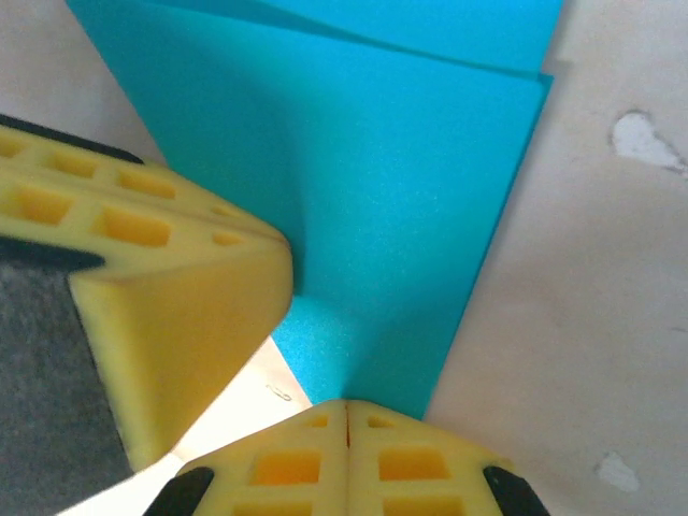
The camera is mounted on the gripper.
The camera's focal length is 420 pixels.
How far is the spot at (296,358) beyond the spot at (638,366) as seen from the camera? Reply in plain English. Roughly 2.8 cm.
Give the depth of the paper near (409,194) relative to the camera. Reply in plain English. 7.0 cm or so.
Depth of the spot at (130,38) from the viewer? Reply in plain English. Approximately 8.5 cm.
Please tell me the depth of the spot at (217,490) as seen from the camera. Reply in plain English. It's about 5.9 cm away.
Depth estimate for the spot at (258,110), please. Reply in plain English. Looks like 7.7 cm.
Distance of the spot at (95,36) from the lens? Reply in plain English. That's 8.9 cm.
